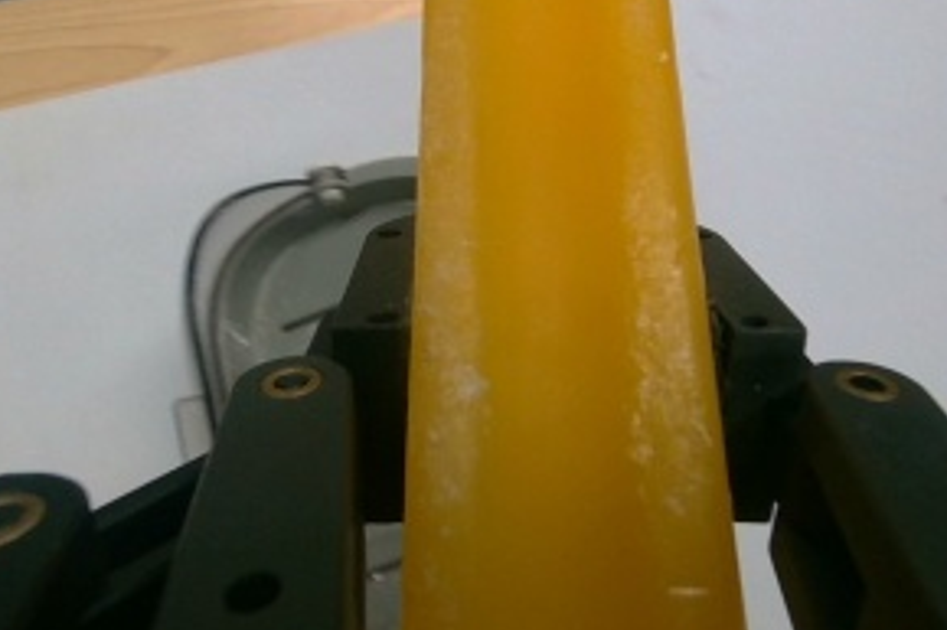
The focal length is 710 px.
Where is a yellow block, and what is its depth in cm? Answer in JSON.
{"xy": [573, 576], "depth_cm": 6.8}
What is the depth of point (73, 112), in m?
0.226
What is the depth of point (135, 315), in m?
0.206
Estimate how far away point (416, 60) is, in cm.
25.1
